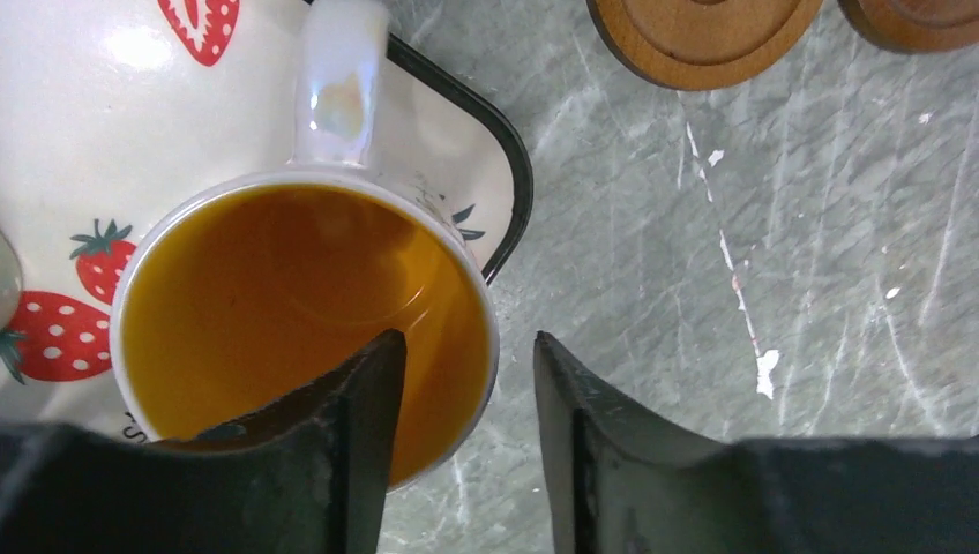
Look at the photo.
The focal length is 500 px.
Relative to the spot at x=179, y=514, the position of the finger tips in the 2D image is higher.
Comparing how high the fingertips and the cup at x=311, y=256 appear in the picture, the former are lower.
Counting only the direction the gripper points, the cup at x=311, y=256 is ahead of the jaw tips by 4.4 centimeters.
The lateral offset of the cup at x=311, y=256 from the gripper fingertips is 6.1 centimeters left.
